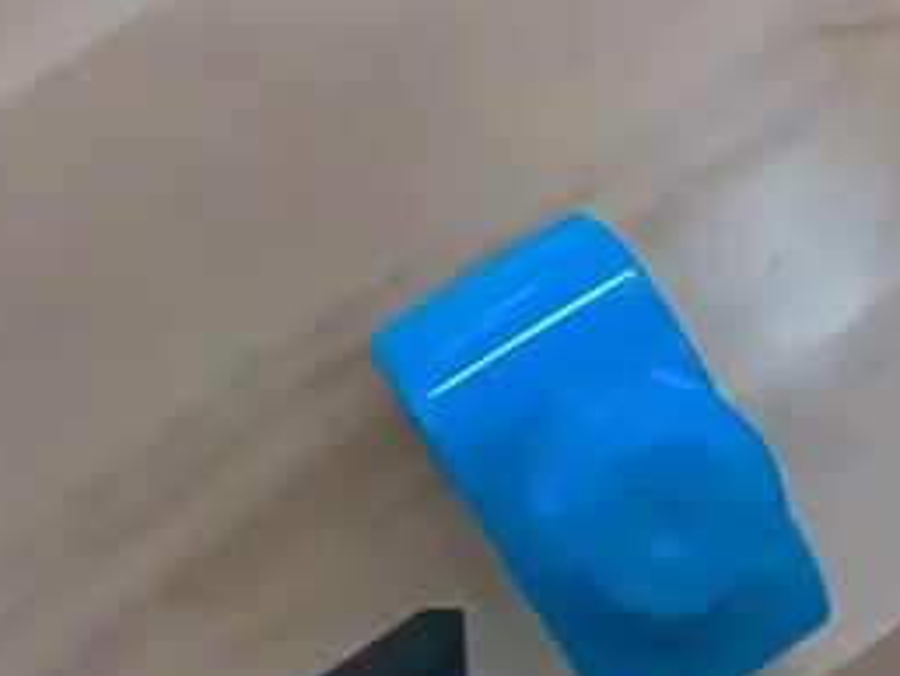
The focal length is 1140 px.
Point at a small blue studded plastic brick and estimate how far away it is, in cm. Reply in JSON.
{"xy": [604, 478], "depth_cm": 12.4}
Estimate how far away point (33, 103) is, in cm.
15.0
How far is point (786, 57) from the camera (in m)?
0.167
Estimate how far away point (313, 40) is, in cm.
15.6
